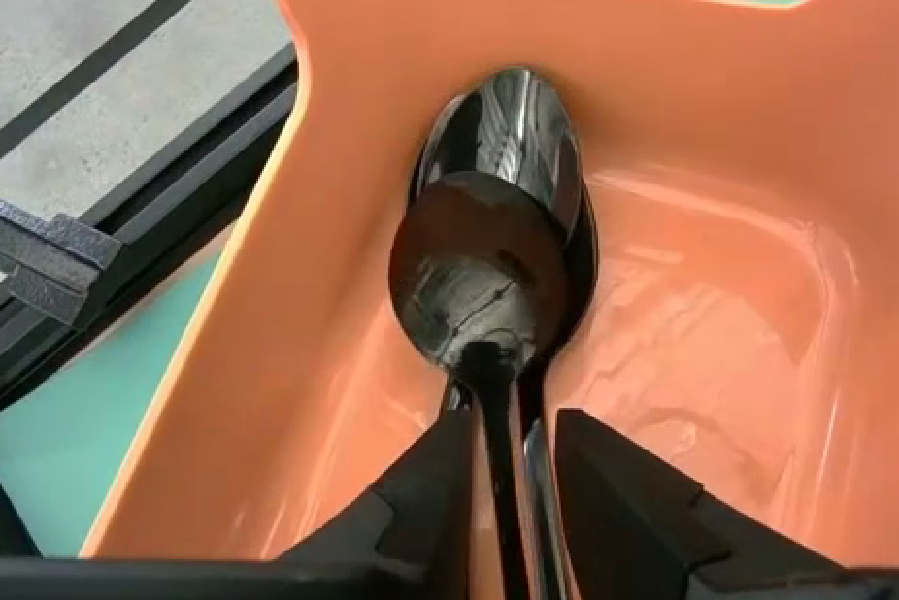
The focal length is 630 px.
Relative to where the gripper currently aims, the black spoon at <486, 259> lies 0.004 metres to the left and 0.025 metres up.
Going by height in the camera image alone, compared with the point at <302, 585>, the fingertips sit higher.
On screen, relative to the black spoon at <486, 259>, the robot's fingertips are lower.
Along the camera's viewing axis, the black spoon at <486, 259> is 0.122 metres out.
